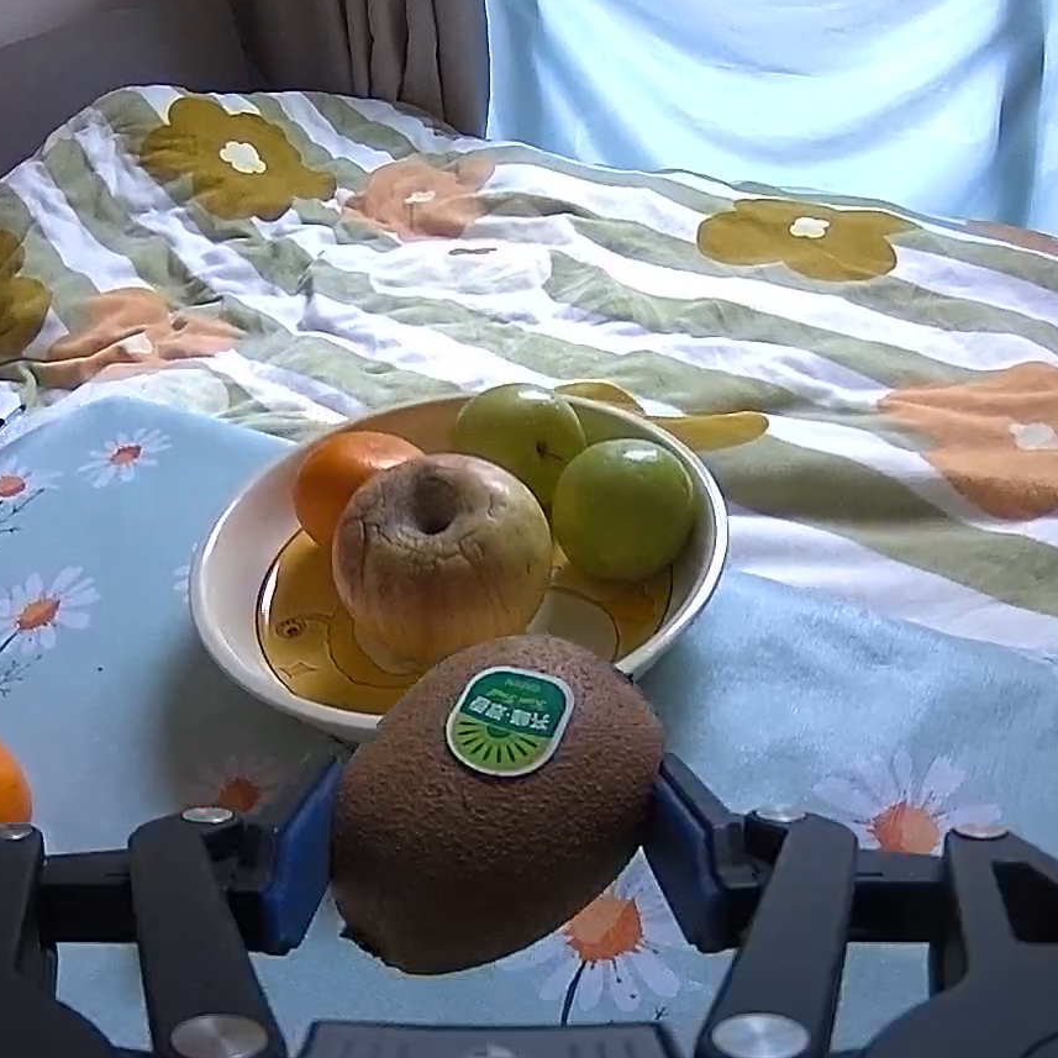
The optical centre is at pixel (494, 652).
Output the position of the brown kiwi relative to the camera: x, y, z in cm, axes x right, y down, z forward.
(0.1, 3.1, 11.5)

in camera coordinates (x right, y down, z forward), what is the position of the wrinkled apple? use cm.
(-1.4, -0.1, 28.4)

